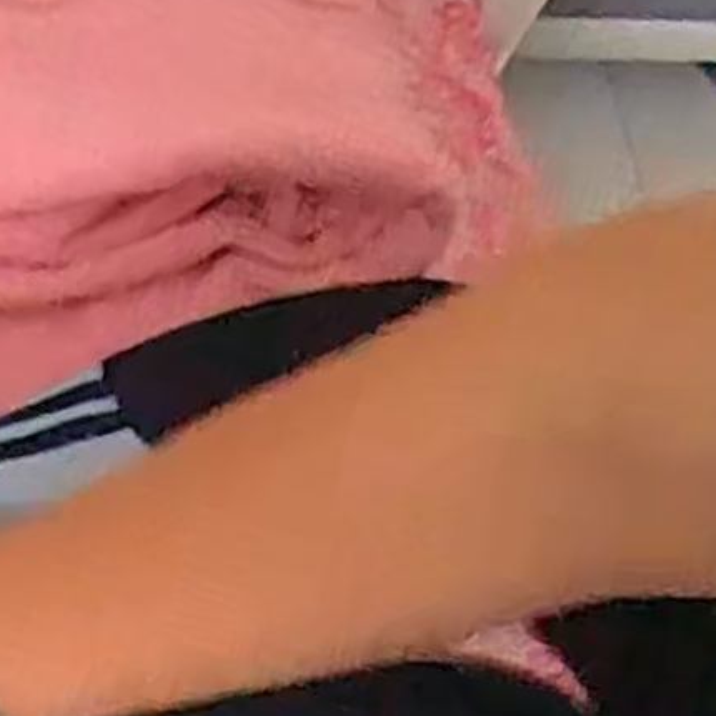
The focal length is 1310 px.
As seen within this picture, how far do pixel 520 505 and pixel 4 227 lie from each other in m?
0.26

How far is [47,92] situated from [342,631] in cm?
27.5

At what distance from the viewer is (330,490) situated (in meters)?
0.33

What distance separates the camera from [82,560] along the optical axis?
347mm

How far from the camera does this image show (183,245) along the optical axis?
0.51 meters

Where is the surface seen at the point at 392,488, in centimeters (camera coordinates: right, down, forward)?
(0.8, 3.3, 32.4)

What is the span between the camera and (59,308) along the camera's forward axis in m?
0.50

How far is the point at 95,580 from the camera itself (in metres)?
0.34

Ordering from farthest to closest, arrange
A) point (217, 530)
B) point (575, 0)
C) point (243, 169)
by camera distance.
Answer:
point (575, 0), point (243, 169), point (217, 530)

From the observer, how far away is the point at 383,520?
0.33m

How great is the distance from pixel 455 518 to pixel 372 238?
214mm

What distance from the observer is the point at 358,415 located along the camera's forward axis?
1.112 feet

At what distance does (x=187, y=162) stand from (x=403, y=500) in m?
0.21

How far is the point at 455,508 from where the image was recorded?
0.32 metres

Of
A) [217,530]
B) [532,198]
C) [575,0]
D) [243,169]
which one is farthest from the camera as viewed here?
[575,0]

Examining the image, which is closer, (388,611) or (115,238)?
(388,611)

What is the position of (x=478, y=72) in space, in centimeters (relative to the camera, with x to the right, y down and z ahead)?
(6.8, -16.0, 77.6)

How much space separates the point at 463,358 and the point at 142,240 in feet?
0.66

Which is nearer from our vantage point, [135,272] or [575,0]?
[135,272]

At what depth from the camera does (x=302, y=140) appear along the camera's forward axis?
0.50m

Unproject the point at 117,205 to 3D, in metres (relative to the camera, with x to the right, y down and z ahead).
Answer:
(-0.090, -0.056, 0.498)

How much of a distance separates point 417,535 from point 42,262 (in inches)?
9.16

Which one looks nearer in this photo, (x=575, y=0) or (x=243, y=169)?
(x=243, y=169)
